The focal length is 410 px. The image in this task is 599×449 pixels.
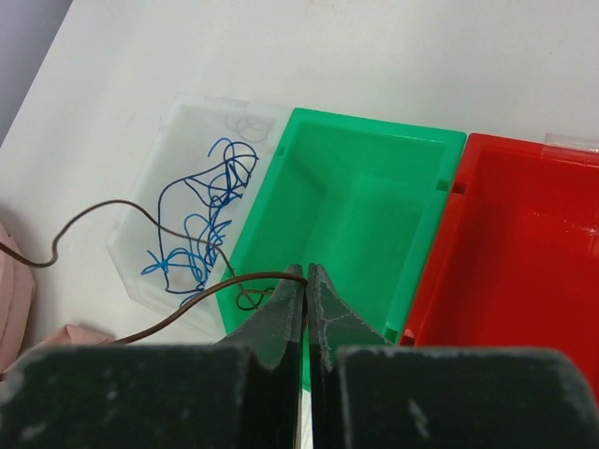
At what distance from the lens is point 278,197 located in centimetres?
28.2

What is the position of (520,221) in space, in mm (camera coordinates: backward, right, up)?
(-272, 152, 2)

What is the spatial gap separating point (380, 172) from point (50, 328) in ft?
1.256

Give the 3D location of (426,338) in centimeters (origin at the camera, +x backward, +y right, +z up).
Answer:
(-21.3, 6.8, -6.1)

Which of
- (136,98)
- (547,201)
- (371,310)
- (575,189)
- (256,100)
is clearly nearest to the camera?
(575,189)

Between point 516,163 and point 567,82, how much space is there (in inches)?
5.06

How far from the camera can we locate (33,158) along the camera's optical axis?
0.548 metres

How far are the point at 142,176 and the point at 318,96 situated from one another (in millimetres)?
175

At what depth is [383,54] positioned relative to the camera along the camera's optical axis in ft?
1.207

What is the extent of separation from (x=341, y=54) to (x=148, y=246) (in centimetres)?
25.1

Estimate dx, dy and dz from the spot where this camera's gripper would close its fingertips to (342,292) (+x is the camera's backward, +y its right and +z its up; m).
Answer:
(-0.160, 0.031, -0.035)

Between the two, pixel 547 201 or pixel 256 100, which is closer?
pixel 547 201

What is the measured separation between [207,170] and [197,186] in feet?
0.091

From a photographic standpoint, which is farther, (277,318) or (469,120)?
(469,120)

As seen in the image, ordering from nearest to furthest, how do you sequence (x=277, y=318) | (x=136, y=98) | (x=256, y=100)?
(x=277, y=318)
(x=256, y=100)
(x=136, y=98)

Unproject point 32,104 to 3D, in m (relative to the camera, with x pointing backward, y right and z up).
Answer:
(-0.592, -0.387, 0.174)

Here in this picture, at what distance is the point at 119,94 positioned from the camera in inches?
20.22

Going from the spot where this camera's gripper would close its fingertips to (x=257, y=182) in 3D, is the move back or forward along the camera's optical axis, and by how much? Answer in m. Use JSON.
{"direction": "forward", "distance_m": 0.132}

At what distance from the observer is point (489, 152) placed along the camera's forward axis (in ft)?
0.727

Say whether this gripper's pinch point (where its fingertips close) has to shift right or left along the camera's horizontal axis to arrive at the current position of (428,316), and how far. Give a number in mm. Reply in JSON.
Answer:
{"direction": "right", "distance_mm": 65}

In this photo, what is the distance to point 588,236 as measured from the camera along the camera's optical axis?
0.253 metres

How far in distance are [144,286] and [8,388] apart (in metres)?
0.329

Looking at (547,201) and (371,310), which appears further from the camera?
(371,310)

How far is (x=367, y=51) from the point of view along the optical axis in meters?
0.376

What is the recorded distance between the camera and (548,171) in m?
0.214

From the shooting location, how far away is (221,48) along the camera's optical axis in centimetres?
46.1

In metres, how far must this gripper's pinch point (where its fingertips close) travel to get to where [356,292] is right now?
0.164
